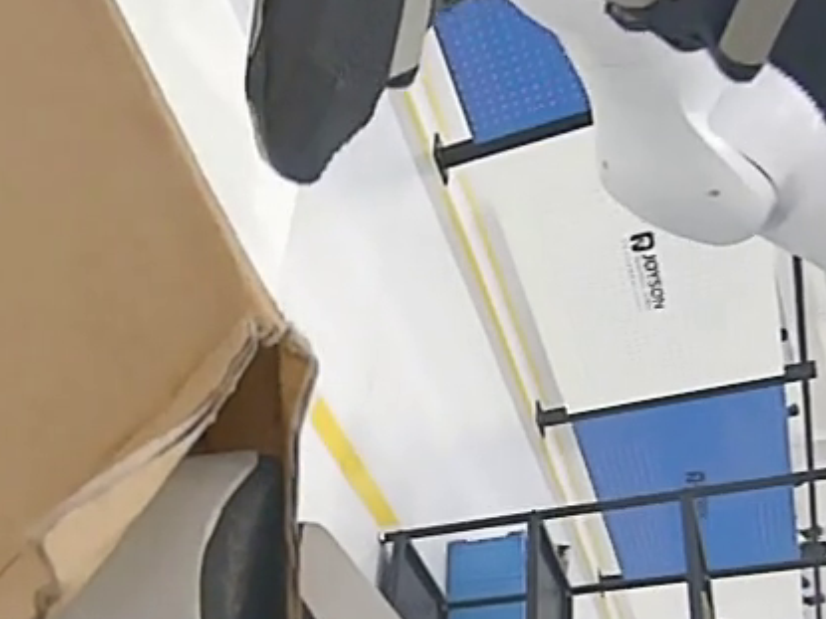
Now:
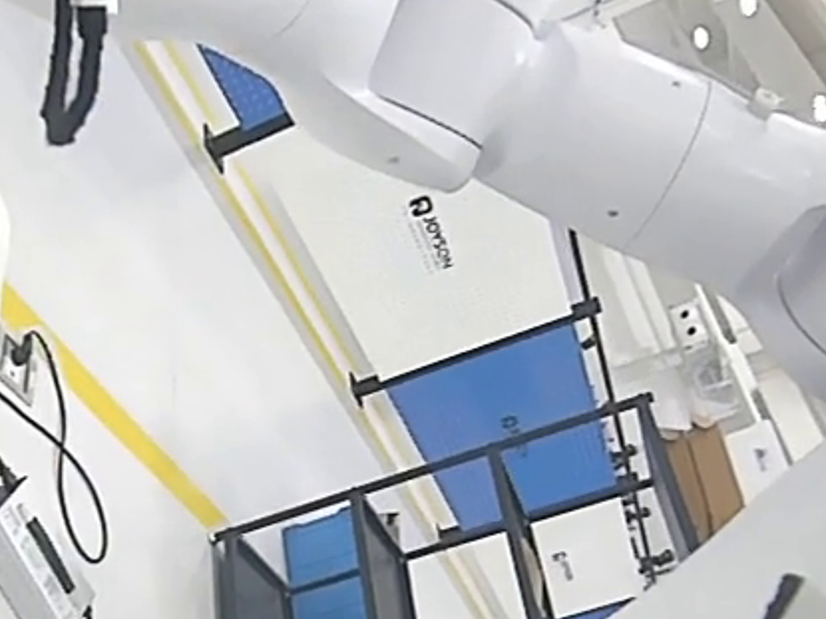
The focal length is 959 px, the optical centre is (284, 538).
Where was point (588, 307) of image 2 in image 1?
[802, 370]
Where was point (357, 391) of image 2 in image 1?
[541, 420]
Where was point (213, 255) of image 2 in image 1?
[423, 265]
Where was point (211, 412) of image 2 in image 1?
[398, 417]
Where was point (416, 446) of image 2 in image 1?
[592, 485]
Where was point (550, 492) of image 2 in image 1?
[729, 553]
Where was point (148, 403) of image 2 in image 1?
[341, 397]
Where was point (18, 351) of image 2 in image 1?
hidden
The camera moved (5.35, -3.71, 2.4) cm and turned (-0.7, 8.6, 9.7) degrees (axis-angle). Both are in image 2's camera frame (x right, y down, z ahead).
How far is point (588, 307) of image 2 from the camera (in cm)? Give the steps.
Same point in image 1: (802, 370)
Lens distortion: too large to triangulate
Depth: about 377.4 cm
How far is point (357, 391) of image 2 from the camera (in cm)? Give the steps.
Same point in image 1: (541, 420)
Lens distortion: small
With the camera's turn undone = (541, 420) rotated by (0.7, -8.6, -9.7) degrees = (369, 383)
Parallax in x = 369 - 357 = 12 px
Pixels from centre = 369 - 284 = 85 px
Depth = (focal length * move right - pixels from centre * move ahead) / parallax = (959 * 5.35 - 85 * 2.4) / 12 = (5130.65 - 204) / 12 = 4926.65 / 12 = 410.6 cm
